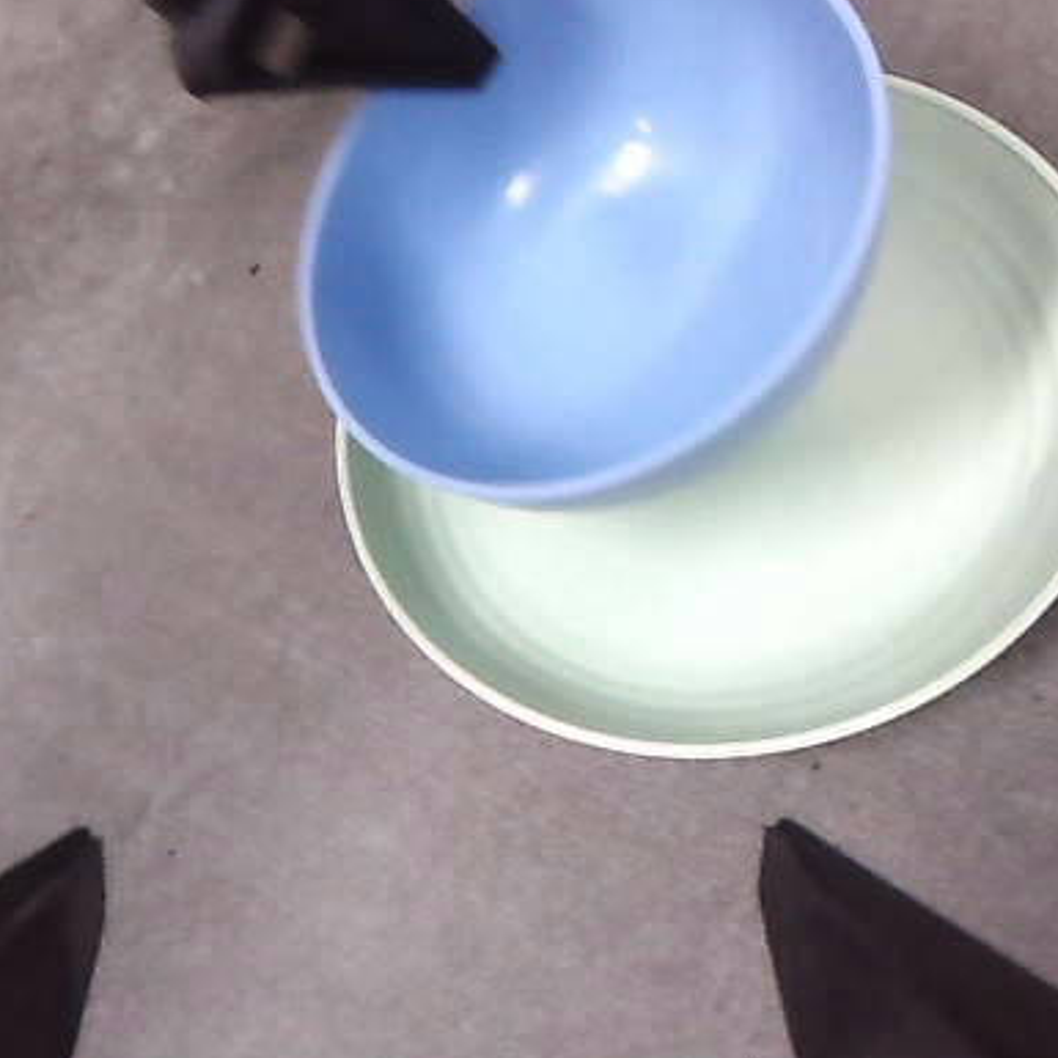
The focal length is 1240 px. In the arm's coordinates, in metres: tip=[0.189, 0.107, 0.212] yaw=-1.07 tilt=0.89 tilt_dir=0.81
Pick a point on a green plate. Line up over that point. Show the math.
Green plate: pixel (905, 572)
Where the gripper would land: (716, 1051)
Gap right in the picture ~ 0.057 m
Gap up in the picture ~ 0.108 m
Picture right, in the arm's axes = (cos(yaw), sin(yaw)) = (cos(-1.07), sin(-1.07)) = (0.480, -0.877)
Picture up, in the arm's axes = (-sin(yaw), cos(yaw)) = (0.877, 0.480)
Move = gap right * picture right + gap up * picture up = 0.057 * (0.480, -0.877) + 0.108 * (0.877, 0.480) = (0.122, 0.002) m
New position = tip + move = (0.189, 0.107) + (0.122, 0.002) = (0.311, 0.109) m
Distance to move = sqrt(0.122**2 + 0.002**2) = 0.122 m
Already lined up (within 0.02 m)? 0.122 >= 0.02, so no
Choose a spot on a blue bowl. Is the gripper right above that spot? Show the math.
Blue bowl: pixel (597, 210)
Where the gripper would land: (716, 1051)
Gap right in the picture ~ -0.004 m
Gap up in the picture ~ 0.204 m
Picture right, in the arm's axes = (cos(yaw), sin(yaw)) = (cos(-1.07), sin(-1.07)) = (0.480, -0.877)
Picture up, in the arm's axes = (-sin(yaw), cos(yaw)) = (0.877, 0.480)
Move = gap right * picture right + gap up * picture up = -0.004 * (0.480, -0.877) + 0.204 * (0.877, 0.480) = (0.177, 0.101) m
New position = tip + move = (0.189, 0.107) + (0.177, 0.101) = (0.366, 0.208) m
Distance to move = sqrt(0.177**2 + 0.101**2) = 0.204 m
Lined up (within 0.02 m)? 0.204 >= 0.02, so no
